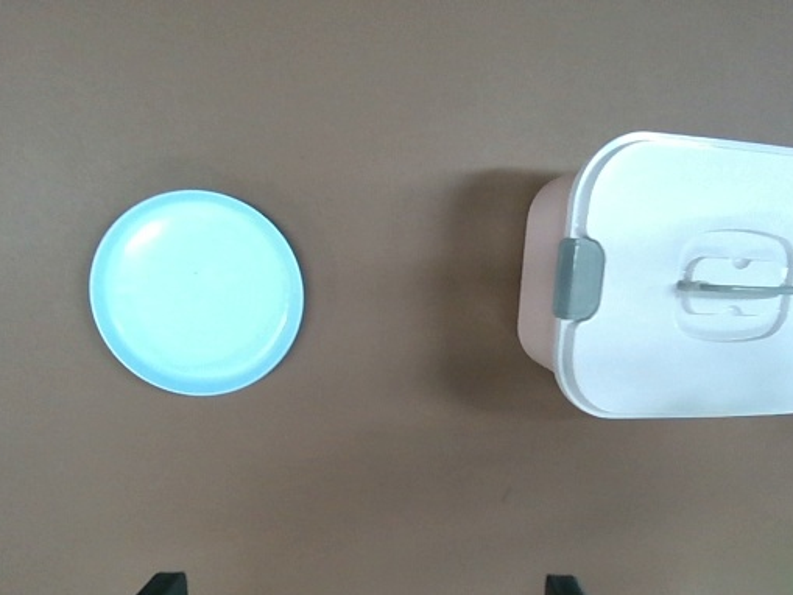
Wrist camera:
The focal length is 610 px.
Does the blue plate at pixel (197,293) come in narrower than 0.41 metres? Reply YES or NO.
YES

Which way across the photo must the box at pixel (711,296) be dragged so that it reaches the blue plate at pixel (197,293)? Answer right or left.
left

